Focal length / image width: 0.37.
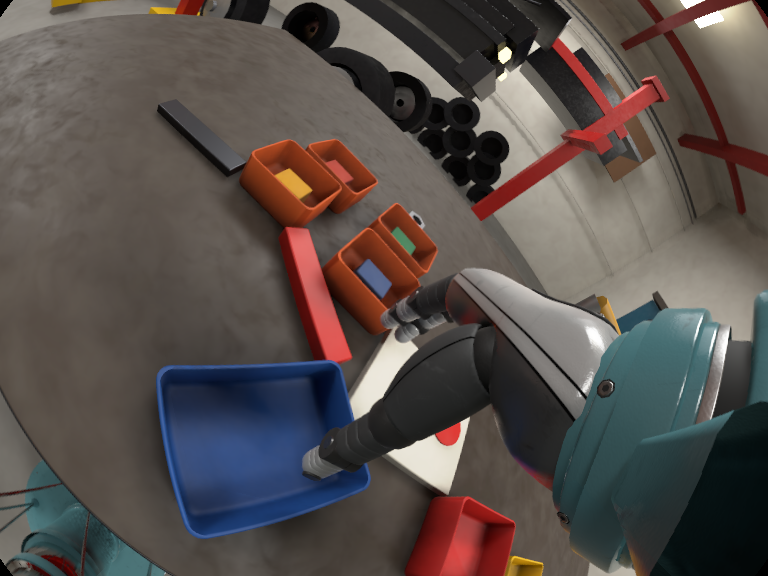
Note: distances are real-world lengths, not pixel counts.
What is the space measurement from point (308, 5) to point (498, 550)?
4.51 m

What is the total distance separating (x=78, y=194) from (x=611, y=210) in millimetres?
6448

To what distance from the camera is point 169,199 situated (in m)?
0.20

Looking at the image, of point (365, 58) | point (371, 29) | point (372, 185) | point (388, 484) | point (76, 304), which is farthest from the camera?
point (371, 29)

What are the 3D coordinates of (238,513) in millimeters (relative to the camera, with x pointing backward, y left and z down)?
(-124, 94, 145)

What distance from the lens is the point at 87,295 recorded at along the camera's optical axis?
0.12 m

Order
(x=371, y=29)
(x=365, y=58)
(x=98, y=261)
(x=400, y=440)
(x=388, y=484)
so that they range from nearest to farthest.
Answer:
(x=400, y=440)
(x=98, y=261)
(x=388, y=484)
(x=365, y=58)
(x=371, y=29)

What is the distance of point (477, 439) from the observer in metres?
0.34

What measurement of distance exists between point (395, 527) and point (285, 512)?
135mm

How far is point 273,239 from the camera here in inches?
10.63

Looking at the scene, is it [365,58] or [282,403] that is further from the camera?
[365,58]

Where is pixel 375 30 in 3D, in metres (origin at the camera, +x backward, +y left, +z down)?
(-3.964, 0.168, -5.093)

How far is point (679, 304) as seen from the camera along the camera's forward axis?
2848 millimetres

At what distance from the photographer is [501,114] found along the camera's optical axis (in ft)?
13.77

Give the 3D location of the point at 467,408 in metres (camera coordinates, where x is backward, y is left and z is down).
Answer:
(-0.080, -0.026, 0.038)

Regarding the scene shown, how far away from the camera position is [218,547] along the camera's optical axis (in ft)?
0.36

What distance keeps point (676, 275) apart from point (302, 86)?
20.187 feet

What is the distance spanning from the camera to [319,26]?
2.38 meters

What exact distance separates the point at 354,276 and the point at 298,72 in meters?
0.58

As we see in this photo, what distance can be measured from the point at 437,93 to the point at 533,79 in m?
2.47

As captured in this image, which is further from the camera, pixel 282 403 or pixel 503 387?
pixel 282 403

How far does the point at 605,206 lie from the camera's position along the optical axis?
422.7 centimetres

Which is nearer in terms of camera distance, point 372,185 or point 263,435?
point 263,435
